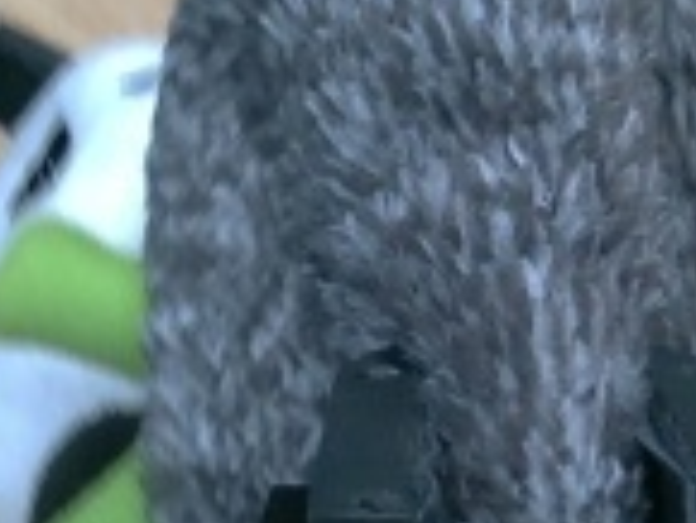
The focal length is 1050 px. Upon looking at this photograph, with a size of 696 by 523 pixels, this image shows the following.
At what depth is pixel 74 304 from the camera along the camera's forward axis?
13.0 centimetres

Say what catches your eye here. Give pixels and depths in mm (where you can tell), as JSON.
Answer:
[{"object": "panda", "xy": [36, 309], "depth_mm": 132}, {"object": "cloth", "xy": [458, 103]}]

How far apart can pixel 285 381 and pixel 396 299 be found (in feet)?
0.048

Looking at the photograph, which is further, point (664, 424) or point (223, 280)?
point (223, 280)

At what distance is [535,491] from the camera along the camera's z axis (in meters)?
0.083

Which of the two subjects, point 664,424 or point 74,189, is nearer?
point 664,424

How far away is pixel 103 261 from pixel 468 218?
0.057m

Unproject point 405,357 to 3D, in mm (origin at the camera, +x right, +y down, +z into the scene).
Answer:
(5, 9, 95)

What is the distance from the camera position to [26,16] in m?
0.389

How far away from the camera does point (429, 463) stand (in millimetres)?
84

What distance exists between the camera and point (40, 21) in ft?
1.268

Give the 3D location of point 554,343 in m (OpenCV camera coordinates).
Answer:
(0.018, 0.007, 0.087)

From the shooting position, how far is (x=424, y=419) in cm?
8.8

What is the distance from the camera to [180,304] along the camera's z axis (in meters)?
0.107

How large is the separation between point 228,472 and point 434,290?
27 millimetres

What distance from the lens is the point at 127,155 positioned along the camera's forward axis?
0.619 feet

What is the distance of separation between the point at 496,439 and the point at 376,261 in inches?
0.80

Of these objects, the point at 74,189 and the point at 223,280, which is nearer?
the point at 223,280
